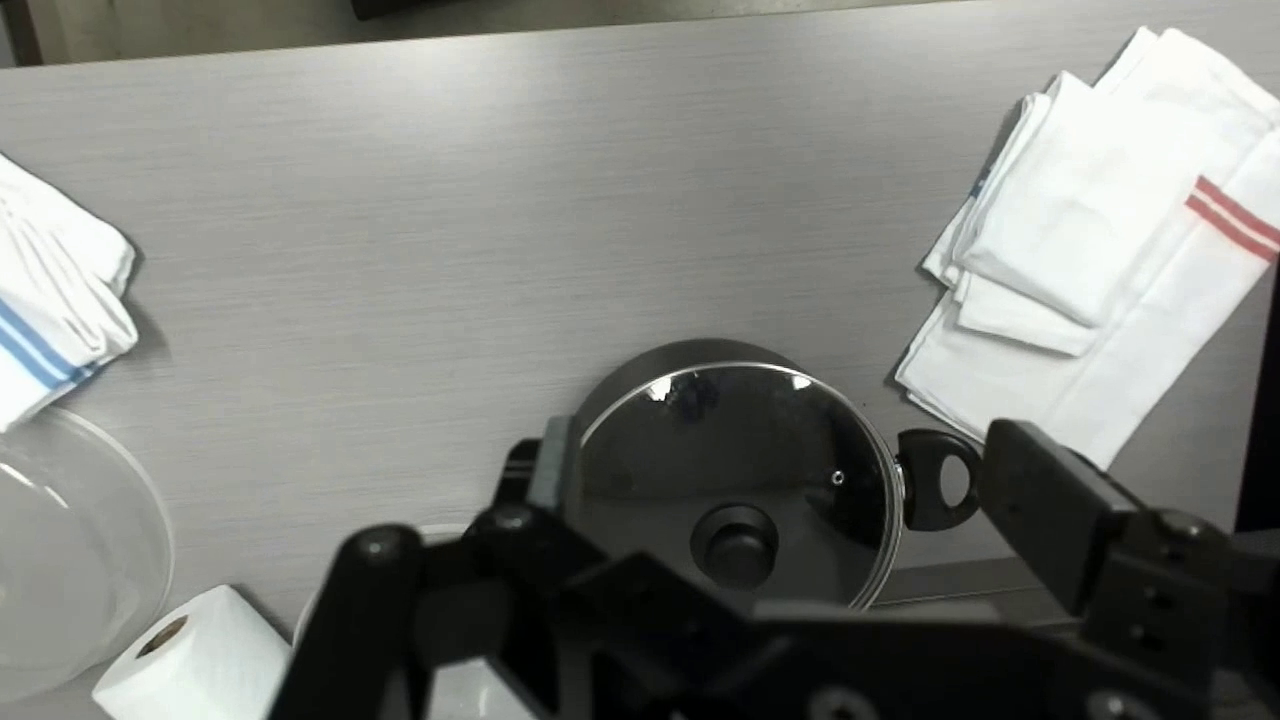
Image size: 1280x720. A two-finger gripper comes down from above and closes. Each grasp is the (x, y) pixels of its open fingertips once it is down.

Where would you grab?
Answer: [[678, 535], [790, 531]]

